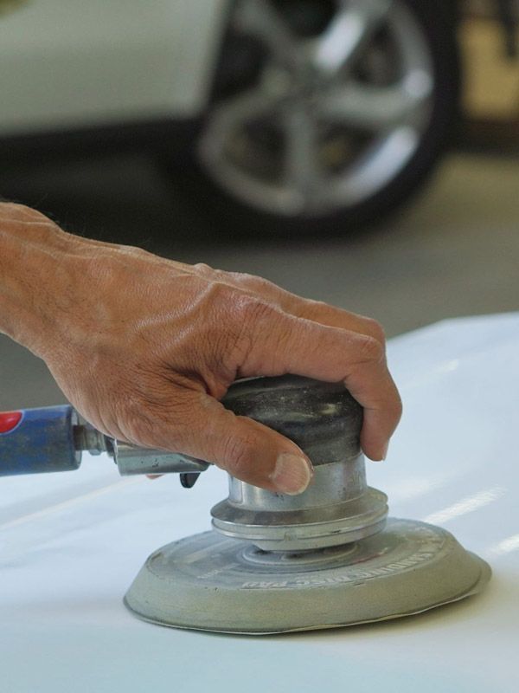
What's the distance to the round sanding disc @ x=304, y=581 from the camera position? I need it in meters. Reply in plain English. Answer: Seen from the camera, the round sanding disc @ x=304, y=581 lies at a depth of 0.785 metres.
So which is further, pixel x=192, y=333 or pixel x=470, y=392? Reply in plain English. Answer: Ranking pixel x=192, y=333 and pixel x=470, y=392 by depth, the farther comes out as pixel x=470, y=392.
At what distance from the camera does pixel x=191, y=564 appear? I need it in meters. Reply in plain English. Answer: From where the picture was taken, pixel x=191, y=564 is about 0.829 metres away.
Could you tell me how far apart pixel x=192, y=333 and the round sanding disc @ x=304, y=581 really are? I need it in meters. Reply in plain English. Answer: The distance separating pixel x=192, y=333 and the round sanding disc @ x=304, y=581 is roughly 0.112 metres.
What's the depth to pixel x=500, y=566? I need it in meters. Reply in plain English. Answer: Measured from the camera, pixel x=500, y=566 is 0.826 metres away.
